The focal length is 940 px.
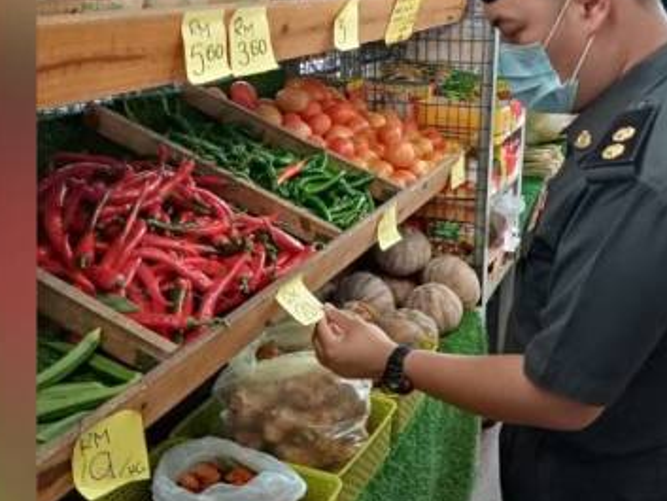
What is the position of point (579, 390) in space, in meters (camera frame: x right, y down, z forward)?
(0.38, 0.22, 1.44)

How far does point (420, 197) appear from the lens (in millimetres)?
3054

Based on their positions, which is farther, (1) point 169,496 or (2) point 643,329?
(1) point 169,496

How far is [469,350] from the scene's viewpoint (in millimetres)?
3242

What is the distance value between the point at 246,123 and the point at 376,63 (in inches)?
48.8

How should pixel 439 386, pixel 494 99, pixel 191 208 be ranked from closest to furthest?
pixel 439 386 → pixel 191 208 → pixel 494 99

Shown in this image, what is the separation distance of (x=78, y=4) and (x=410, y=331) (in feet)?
5.33

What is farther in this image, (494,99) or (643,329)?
(494,99)

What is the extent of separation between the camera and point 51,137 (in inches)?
96.9

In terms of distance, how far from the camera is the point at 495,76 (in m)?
3.41

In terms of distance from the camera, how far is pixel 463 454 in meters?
3.29

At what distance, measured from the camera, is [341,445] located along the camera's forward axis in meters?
2.19

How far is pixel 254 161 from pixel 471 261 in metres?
1.15

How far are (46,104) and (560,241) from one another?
0.86 m

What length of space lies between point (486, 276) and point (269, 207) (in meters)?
1.42

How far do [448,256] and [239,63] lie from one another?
75.4 inches

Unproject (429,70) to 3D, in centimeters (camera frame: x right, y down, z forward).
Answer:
(40, -74, 385)

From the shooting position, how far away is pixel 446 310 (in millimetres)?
3102

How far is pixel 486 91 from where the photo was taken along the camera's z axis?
3.46 metres

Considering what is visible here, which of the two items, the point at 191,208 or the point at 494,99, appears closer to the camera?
the point at 191,208

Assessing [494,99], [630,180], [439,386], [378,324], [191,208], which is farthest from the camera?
[494,99]

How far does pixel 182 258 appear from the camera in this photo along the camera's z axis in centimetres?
209

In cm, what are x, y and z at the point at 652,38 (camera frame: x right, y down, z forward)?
(57, -38, 164)
